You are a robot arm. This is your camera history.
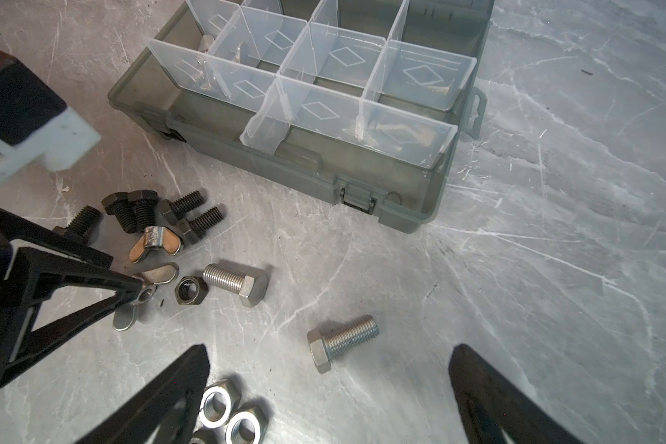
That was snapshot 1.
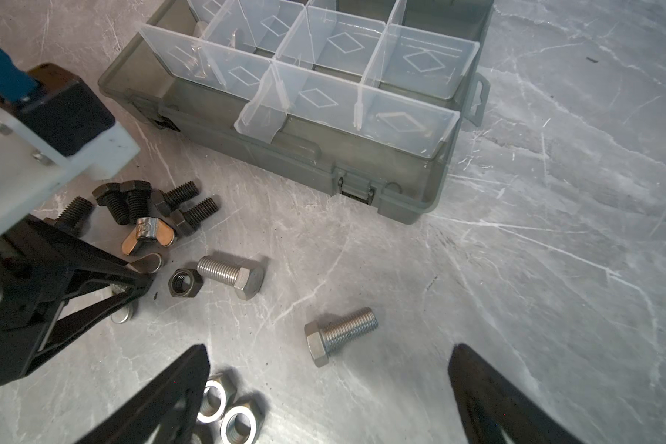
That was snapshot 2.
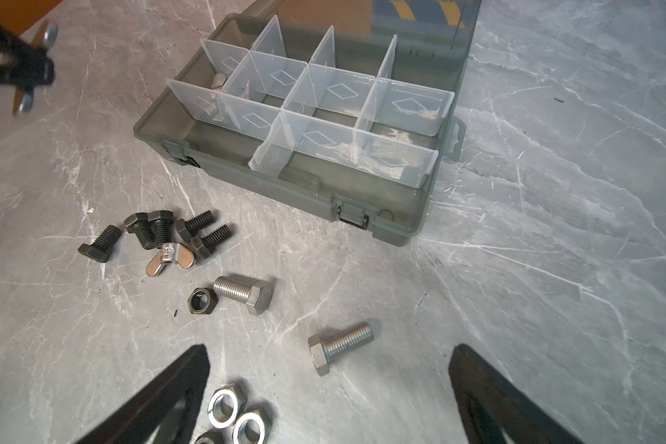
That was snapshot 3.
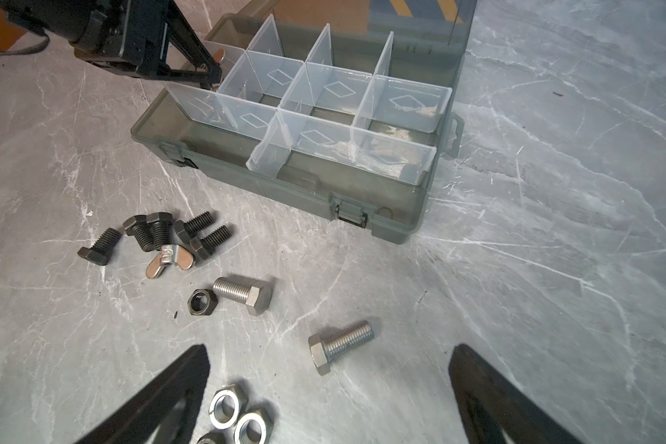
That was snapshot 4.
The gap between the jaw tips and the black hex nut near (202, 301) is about 17.9 centimeters.
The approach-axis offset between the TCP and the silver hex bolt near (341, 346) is 6.6 centimeters.
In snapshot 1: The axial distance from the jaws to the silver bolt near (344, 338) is 5.9 centimeters.
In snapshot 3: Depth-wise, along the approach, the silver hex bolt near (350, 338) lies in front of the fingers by 7.1 centimeters.
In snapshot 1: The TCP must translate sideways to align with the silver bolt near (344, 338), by 1.3 centimeters right.
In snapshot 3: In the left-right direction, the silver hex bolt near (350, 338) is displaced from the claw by 1.9 centimeters right.
